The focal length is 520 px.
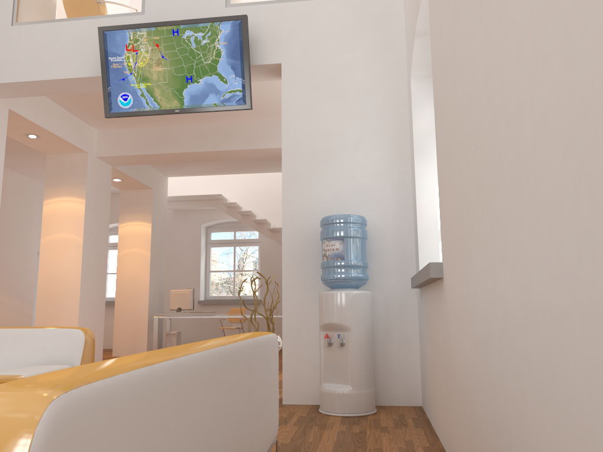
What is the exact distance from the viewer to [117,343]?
361 inches

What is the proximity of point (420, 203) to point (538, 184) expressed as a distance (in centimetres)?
297

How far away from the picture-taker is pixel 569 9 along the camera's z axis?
3.12ft

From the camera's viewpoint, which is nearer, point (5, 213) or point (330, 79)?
point (330, 79)

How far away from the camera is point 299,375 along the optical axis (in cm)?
430

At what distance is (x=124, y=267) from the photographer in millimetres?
9386

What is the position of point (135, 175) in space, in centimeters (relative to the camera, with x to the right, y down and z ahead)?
(-281, -86, 886)

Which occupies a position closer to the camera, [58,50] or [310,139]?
[310,139]

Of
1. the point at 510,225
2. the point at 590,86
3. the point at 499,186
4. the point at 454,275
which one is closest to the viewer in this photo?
the point at 590,86

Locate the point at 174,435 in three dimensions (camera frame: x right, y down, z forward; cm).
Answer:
(-26, 43, 108)

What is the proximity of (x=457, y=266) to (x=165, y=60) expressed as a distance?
3541 millimetres

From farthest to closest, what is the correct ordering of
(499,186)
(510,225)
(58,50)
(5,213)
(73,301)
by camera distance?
(5,213) → (73,301) → (58,50) → (499,186) → (510,225)

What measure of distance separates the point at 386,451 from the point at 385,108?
9.39 feet

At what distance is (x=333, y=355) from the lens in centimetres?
392

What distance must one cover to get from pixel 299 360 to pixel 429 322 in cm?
133

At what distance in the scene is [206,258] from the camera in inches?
454

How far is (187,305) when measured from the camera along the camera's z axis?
913cm

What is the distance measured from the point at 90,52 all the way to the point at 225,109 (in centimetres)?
153

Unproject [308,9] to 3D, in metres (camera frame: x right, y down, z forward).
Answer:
(0.07, -2.00, 4.82)

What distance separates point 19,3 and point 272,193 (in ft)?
21.5

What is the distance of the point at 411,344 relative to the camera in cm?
422

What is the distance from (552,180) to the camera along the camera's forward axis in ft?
3.49

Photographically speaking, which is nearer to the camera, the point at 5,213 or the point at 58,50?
the point at 58,50
